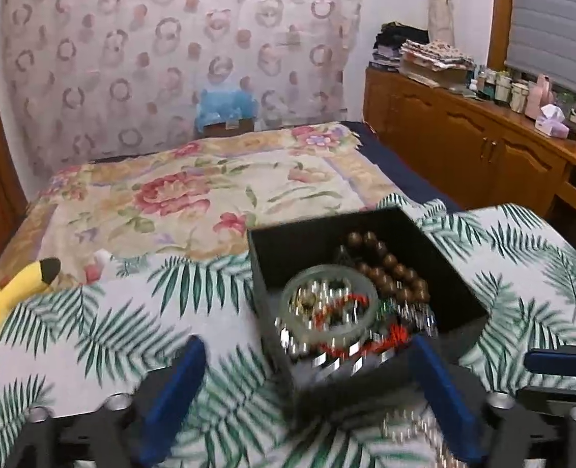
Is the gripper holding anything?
No, nothing is held between its fingers.

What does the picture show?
A black open box of beads and bracelets sits on a leaf-print cloth, with a floral-covered bed and a wooden cabinet behind it and blurry gripper fingers in front.

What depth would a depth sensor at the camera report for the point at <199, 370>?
10.2 cm.

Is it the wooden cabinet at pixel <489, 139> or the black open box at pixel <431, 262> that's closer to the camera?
The black open box.

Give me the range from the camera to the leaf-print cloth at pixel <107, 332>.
21.9 cm.

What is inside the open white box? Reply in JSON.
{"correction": "the open box is black, not white", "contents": "beads, bracelets and other jewellery"}

